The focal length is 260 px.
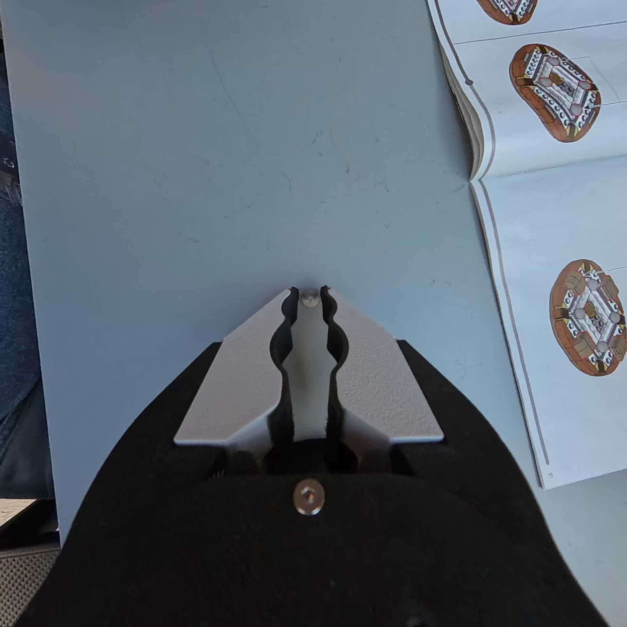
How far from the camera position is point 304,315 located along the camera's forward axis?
0.522 ft

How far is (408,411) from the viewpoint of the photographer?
0.07 m

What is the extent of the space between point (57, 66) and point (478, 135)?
0.26m

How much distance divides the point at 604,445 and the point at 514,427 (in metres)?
0.06

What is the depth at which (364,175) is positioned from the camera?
0.545 feet

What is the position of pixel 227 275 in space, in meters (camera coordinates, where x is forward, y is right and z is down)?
(0.157, -0.051, -0.023)

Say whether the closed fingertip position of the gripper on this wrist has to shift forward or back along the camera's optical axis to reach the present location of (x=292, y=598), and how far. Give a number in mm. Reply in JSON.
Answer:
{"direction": "back", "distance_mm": 114}

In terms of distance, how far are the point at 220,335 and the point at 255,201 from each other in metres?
0.08

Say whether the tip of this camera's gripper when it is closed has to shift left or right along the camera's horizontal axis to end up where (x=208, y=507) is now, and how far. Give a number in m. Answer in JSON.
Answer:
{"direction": "left", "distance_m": 0.018}

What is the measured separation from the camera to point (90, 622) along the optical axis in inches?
1.46

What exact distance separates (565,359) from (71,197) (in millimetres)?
317

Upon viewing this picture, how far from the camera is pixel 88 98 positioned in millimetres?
158

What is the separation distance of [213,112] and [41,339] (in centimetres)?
16.7

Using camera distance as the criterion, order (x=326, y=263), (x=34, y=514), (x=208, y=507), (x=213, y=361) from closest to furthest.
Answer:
(x=208, y=507), (x=213, y=361), (x=326, y=263), (x=34, y=514)

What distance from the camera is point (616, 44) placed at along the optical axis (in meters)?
0.17

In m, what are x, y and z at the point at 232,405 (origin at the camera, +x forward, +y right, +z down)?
(0.072, -0.022, 0.025)

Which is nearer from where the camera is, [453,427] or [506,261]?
[453,427]

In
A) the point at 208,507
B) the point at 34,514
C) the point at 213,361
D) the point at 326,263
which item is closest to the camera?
the point at 208,507

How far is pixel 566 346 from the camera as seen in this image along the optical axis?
0.17 m

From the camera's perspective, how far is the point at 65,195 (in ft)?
0.51

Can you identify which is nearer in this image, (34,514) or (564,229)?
(564,229)

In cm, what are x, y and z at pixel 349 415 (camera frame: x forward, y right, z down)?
(7.0, 1.0, 2.7)

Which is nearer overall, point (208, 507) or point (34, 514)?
point (208, 507)

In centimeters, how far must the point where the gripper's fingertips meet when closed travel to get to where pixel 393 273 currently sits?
5.4

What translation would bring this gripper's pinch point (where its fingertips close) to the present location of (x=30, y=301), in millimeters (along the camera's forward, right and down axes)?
(14, -178, 6)

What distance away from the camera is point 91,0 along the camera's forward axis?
6.34 inches

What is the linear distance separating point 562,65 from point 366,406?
0.25 m
